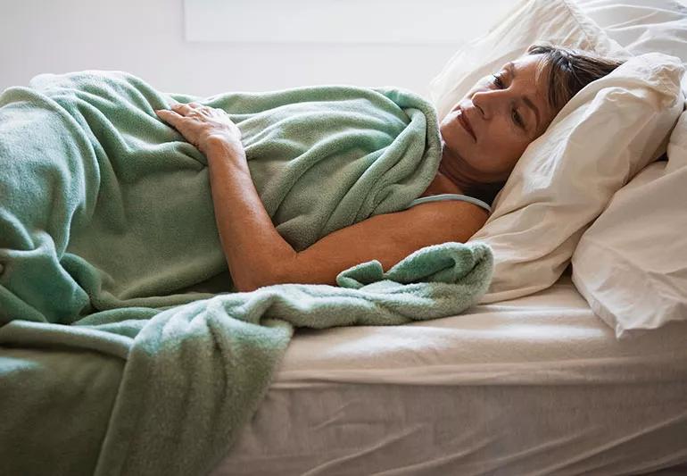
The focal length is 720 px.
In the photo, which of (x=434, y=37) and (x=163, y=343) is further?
(x=434, y=37)

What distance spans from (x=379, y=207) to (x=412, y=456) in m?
0.45

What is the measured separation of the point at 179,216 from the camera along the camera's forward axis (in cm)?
123

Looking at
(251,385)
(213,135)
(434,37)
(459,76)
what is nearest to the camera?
(251,385)

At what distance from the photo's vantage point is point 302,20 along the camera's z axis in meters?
2.21

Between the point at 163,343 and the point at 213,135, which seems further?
the point at 213,135

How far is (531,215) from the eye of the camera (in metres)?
1.17

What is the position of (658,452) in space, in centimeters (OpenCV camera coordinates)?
(44, 30, 100)

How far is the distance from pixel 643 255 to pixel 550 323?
0.16 m

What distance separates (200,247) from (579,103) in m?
0.70

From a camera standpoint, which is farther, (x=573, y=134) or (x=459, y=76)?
(x=459, y=76)

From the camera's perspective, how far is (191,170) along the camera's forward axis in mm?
1277

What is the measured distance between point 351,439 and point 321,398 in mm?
64

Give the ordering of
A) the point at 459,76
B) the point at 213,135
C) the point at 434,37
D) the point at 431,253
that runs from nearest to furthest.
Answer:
the point at 431,253 → the point at 213,135 → the point at 459,76 → the point at 434,37

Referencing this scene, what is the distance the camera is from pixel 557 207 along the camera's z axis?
45.5 inches

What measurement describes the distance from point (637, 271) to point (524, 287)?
0.18m

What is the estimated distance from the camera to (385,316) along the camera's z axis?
1.01 m

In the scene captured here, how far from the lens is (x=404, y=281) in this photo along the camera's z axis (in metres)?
1.09

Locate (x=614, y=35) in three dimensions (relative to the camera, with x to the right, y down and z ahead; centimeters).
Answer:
(56, -42, 149)

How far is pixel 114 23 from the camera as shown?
2.16 metres

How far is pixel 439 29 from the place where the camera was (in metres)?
2.27

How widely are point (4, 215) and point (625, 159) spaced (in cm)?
92

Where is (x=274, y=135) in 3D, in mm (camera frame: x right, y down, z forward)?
(-127, -188, 1322)
